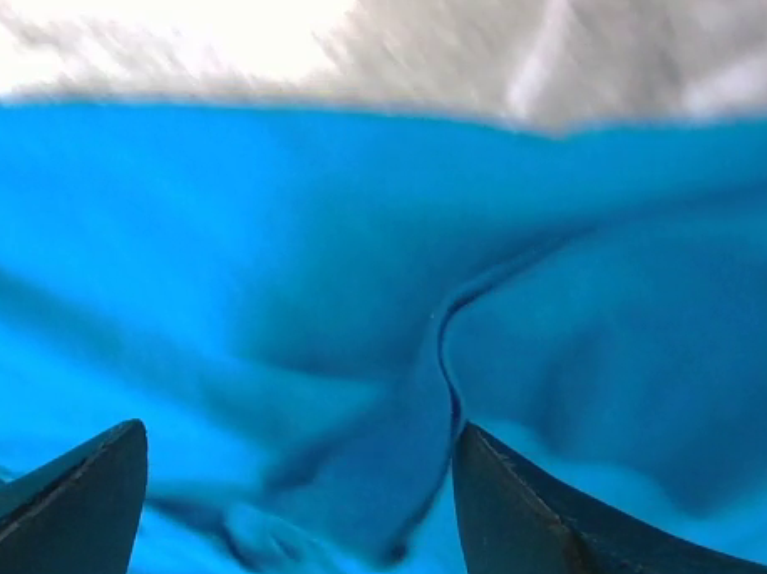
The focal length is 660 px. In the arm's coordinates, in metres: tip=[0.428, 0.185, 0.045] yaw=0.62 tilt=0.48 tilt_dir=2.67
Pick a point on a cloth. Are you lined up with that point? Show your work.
Cloth: at (303, 290)
Going straight down, the gripper lands at: (321, 387)
Offset right in the picture: about -0.003 m
Offset up in the picture: about 0.027 m
Picture right, in the arm's axes = (cos(yaw), sin(yaw)) = (cos(0.62), sin(0.62)) = (0.814, 0.581)
Picture up, in the arm's axes = (-sin(yaw), cos(yaw)) = (-0.581, 0.814)
Move = offset right * picture right + offset up * picture up = -0.003 * (0.814, 0.581) + 0.027 * (-0.581, 0.814) = (-0.018, 0.020) m
New position = tip + move = (0.428, 0.185) + (-0.018, 0.020) = (0.410, 0.205) m
Distance to move = sqrt((-0.018)^2 + 0.020^2) = 0.027 m
Lined up (within 0.02 m)? 0.027 >= 0.02, so no
